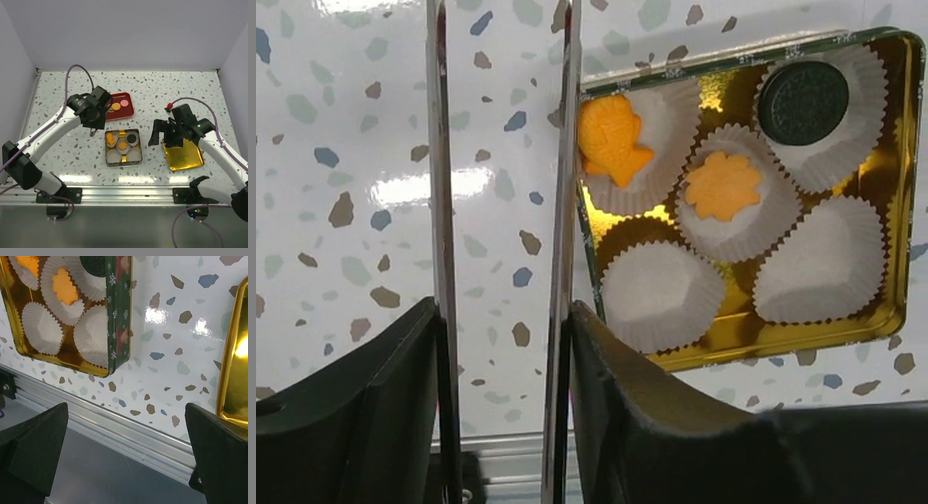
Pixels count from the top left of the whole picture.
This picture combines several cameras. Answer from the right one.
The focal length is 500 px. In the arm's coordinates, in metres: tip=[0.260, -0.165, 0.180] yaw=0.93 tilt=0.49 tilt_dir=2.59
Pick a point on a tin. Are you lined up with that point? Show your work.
Tin: at (878, 323)
Going straight down, the gripper lands at: (527, 171)
Gap right in the image ≈ 0.206 m
Gap up in the image ≈ -0.075 m
Image right, in the arm's axes = (cos(yaw), sin(yaw)) = (cos(0.93), sin(0.93)) = (0.598, 0.802)
Image up, in the arm's axes = (-sin(yaw), cos(yaw)) = (-0.802, 0.598)
Move = gap right · image right + gap up · image up = 0.206 · (0.598, 0.802) + (-0.075) · (-0.802, 0.598) = (0.183, 0.120) m
New position = tip + move = (0.260, -0.165) + (0.183, 0.120) = (0.443, -0.045) m
Length of the move = √(0.183² + 0.120²) = 0.219 m
Lined up (within 0.02 m)? 0.219 ≥ 0.02, so no
